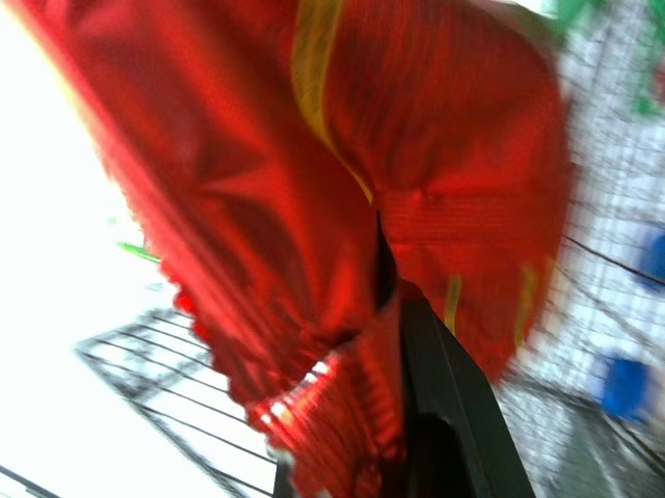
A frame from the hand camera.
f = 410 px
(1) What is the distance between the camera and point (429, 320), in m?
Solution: Around 0.076 m.
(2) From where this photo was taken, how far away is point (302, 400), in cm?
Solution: Estimated at 6.4 cm.
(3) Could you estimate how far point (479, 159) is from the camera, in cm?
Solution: About 10.8 cm.
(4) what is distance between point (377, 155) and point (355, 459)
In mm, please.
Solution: Roughly 65 mm in a straight line.
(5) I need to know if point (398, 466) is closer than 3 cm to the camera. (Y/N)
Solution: N.
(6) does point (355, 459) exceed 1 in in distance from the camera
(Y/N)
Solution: Y.
